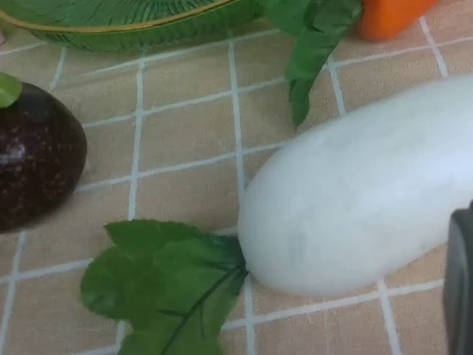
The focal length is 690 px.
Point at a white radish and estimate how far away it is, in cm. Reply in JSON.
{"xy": [357, 191], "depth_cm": 21.6}
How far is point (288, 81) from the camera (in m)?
0.308
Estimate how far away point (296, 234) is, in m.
0.218
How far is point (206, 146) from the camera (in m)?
0.314
